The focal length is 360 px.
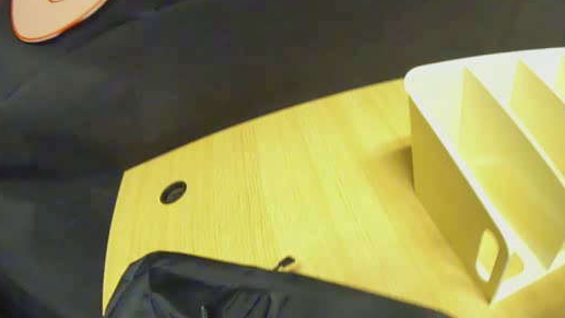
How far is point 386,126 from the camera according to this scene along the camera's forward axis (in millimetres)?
585

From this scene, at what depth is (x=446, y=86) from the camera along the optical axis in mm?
384

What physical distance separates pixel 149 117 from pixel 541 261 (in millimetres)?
720

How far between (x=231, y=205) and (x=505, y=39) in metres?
0.668

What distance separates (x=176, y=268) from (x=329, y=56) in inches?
18.91

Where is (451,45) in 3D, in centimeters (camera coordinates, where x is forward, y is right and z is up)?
(63.9, 32.1, 28.4)

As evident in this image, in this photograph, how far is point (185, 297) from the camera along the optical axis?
0.364 metres

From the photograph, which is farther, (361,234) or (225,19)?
(225,19)

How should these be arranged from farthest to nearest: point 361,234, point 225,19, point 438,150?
1. point 225,19
2. point 361,234
3. point 438,150

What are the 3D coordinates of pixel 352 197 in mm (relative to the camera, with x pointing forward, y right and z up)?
(478, 98, -61)

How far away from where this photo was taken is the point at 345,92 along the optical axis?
0.709 metres

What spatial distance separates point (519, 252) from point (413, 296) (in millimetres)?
144

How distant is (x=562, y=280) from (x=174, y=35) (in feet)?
2.325

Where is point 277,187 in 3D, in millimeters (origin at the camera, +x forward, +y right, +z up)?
(545, -9, -49)

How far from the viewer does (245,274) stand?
38.3 cm

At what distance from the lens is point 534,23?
56.0 centimetres

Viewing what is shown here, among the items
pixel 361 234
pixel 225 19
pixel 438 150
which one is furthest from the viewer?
pixel 225 19

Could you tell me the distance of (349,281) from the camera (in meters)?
0.377

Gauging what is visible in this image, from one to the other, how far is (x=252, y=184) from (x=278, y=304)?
0.858 feet

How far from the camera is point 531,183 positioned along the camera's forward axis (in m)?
0.283

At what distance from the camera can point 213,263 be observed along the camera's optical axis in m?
0.408

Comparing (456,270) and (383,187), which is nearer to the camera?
(456,270)
